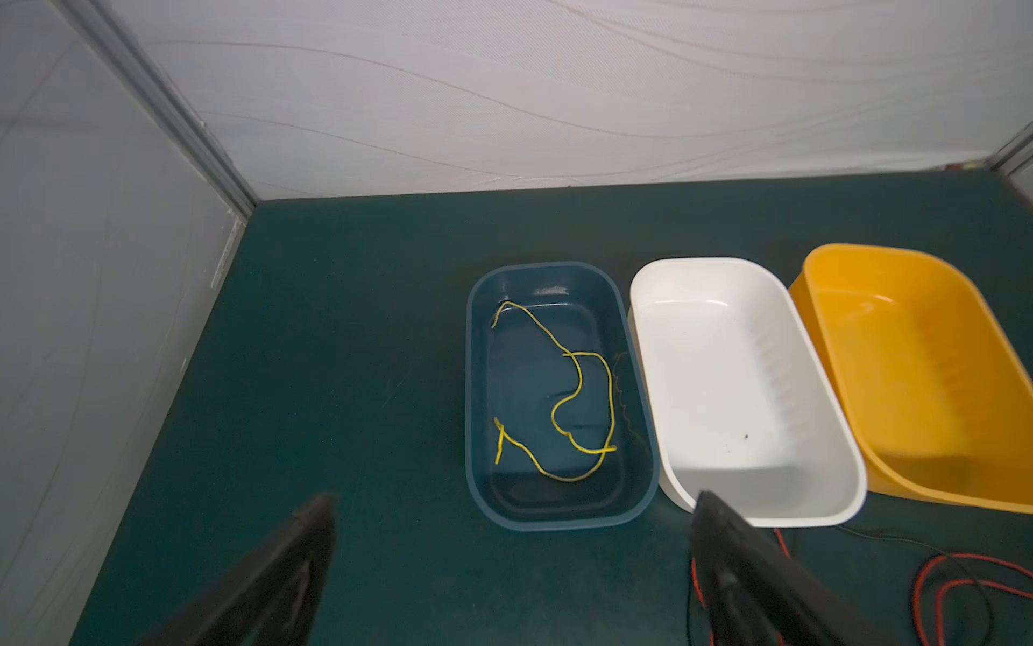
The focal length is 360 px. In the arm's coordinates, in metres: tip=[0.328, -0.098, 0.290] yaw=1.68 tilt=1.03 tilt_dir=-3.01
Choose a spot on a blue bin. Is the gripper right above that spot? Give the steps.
Blue bin: pixel (522, 375)
Spot straight below the gripper: (516, 548)
Error right in the image ≈ 0.009 m
Error up in the image ≈ 0.157 m
Image right, in the arm's axes = (cos(yaw), sin(yaw)) = (cos(1.68), sin(1.68)) = (-0.109, 0.994)
Image up, in the arm's axes = (-sin(yaw), cos(yaw)) = (-0.994, -0.109)
Move = error right × image right + error up × image up = 0.009 × (-0.109, 0.994) + 0.157 × (-0.994, -0.109) = (-0.157, -0.008) m
New position = tip + move = (0.328, -0.098) + (-0.157, -0.008) = (0.171, -0.106) m
Length of the move = √((-0.157)² + (-0.008)²) = 0.157 m
Lined up (within 0.02 m)? 0.157 ≥ 0.02, so no
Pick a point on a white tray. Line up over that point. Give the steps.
White tray: pixel (755, 438)
Spot straight below the gripper: (516, 548)
Error right in the image ≈ 0.245 m
Error up in the image ≈ 0.086 m
Image right, in the arm's axes = (cos(yaw), sin(yaw)) = (cos(1.68), sin(1.68)) = (-0.109, 0.994)
Image up, in the arm's axes = (-sin(yaw), cos(yaw)) = (-0.994, -0.109)
Move = error right × image right + error up × image up = 0.245 × (-0.109, 0.994) + 0.086 × (-0.994, -0.109) = (-0.112, 0.234) m
New position = tip + move = (0.328, -0.098) + (-0.112, 0.234) = (0.216, 0.136) m
Length of the move = √((-0.112)² + 0.234²) = 0.259 m
Lined up before the move (within 0.02 m)? 0.259 ≥ 0.02, so no
